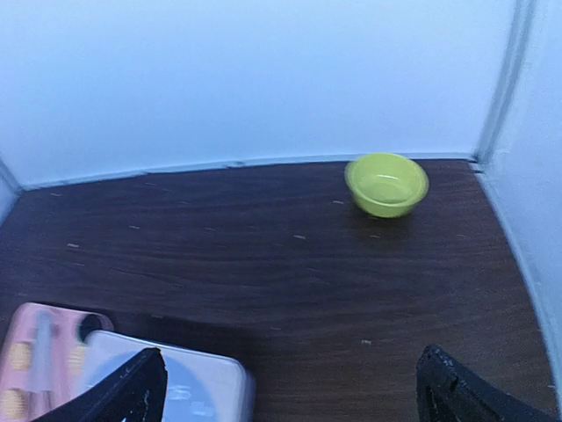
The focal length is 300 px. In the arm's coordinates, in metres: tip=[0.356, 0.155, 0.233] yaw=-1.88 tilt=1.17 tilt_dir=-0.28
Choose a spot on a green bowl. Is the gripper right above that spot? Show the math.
Green bowl: pixel (389, 184)
Where the gripper would land: (304, 413)
Error right in the picture: about 0.148 m
Error up in the picture: about 0.315 m
Picture right, in the arm's axes = (cos(yaw), sin(yaw)) = (cos(-1.88), sin(-1.88)) = (-0.304, -0.953)
Picture up, in the arm's axes = (-sin(yaw), cos(yaw)) = (0.953, -0.304)
Move = error right * picture right + error up * picture up = 0.148 * (-0.304, -0.953) + 0.315 * (0.953, -0.304) = (0.255, -0.237) m
Goal = tip + move = (0.356, 0.155) + (0.255, -0.237) = (0.611, -0.082) m
Distance to move = sqrt(0.255^2 + (-0.237)^2) = 0.348 m
Lined up (within 0.02 m)? 0.348 >= 0.02, so no
